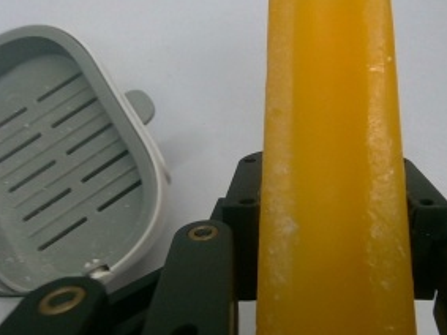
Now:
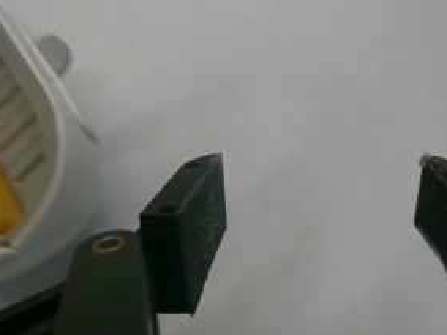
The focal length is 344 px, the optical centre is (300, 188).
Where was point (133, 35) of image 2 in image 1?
[173, 50]
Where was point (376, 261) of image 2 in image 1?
hidden
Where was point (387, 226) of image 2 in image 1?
hidden
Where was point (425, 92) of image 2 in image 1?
out of view
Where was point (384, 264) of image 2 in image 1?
hidden
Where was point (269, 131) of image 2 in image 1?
hidden
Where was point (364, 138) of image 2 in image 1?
hidden
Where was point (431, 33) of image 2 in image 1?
out of view
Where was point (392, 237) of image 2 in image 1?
hidden
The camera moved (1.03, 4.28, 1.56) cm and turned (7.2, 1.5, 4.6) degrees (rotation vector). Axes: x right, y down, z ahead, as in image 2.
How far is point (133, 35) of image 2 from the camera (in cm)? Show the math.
In image 1: (173, 50)
Lens distortion: small
Without the rotation = (173, 50) rotated by (-7.2, -1.5, -4.6) degrees = (159, 107)
Parallax in y = 107 - 35 = 72 px
Pixels from centre = 107 - 188 = -81 px
Depth = (focal length * move down - pixels from centre * move ahead) / parallax = (344 * 4.28 - (-81) * 1.56) / 72 = (1472.32 - (-126.36)) / 72 = 1598.68 / 72 = 22.2 cm
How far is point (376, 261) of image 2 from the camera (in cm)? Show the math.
In image 1: hidden, so can't triangulate
Estimated depth: about 17.8 cm
